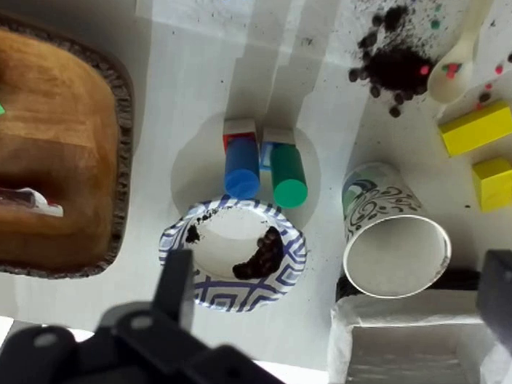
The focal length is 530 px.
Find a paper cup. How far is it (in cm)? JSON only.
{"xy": [396, 253], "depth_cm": 46.8}
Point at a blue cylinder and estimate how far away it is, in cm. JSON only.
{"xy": [241, 157], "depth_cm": 44.2}
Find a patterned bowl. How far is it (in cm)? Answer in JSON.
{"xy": [222, 226], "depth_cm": 56.4}
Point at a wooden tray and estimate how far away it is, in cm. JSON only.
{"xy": [54, 148], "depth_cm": 49.9}
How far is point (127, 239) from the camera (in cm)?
58.0
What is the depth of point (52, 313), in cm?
64.5
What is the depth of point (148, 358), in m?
0.104
